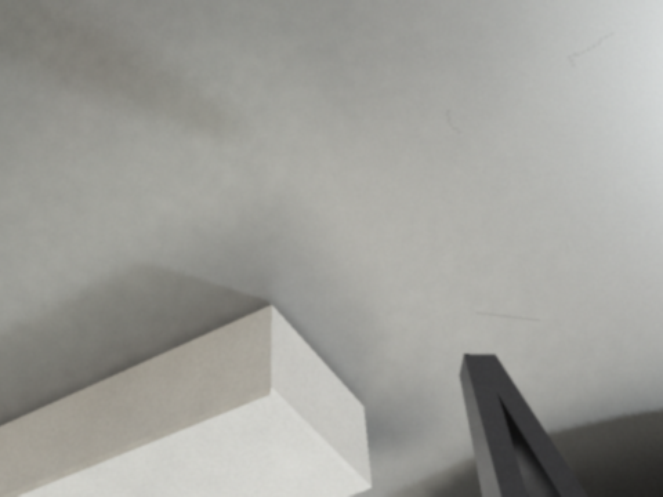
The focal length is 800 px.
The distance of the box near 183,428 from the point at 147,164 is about four centimetres.
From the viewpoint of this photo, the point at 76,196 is thirteen centimetres away.
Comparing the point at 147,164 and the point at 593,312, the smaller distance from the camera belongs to the point at 147,164.
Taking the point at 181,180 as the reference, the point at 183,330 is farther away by two centimetres.
